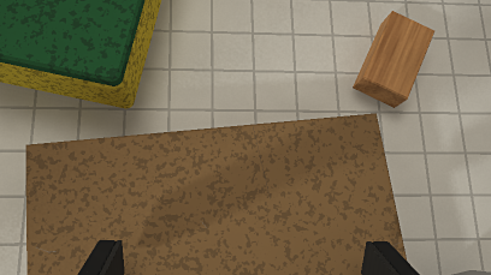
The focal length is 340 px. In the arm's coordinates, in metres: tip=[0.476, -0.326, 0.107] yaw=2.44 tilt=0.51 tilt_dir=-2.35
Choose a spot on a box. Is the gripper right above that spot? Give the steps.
Box: at (224, 255)
Going straight down, the gripper lands at: (239, 254)
Error right in the image ~ -0.005 m
Error up in the image ~ 0.000 m
Image right, in the arm's axes = (cos(yaw), sin(yaw)) = (cos(2.44), sin(2.44)) = (-0.764, 0.645)
Image up, in the arm's axes = (-sin(yaw), cos(yaw)) = (-0.645, -0.764)
Move = error right * image right + error up * image up = -0.005 * (-0.764, 0.645) + 0.000 * (-0.645, -0.764) = (0.004, -0.003) m
Goal = tip + move = (0.476, -0.326) + (0.004, -0.003) = (0.480, -0.329) m
Distance to move = sqrt(0.004**2 + (-0.003)**2) = 0.005 m
Lined up (within 0.02 m)? 0.005 < 0.02, so yes
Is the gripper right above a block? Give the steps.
Block: at (394, 59)
Going straight down, the gripper lands at: (239, 254)
Error right in the image ~ 0.069 m
Error up in the image ~ 0.082 m
Image right, in the arm's axes = (cos(yaw), sin(yaw)) = (cos(2.44), sin(2.44)) = (-0.764, 0.645)
Image up, in the arm's axes = (-sin(yaw), cos(yaw)) = (-0.645, -0.764)
Move = error right * image right + error up * image up = 0.069 * (-0.764, 0.645) + 0.082 * (-0.645, -0.764) = (-0.106, -0.018) m
Goal = tip + move = (0.476, -0.326) + (-0.106, -0.018) = (0.370, -0.344) m
Distance to move = sqrt((-0.106)**2 + (-0.018)**2) = 0.108 m
Lined up (within 0.02 m)? 0.108 >= 0.02, so no
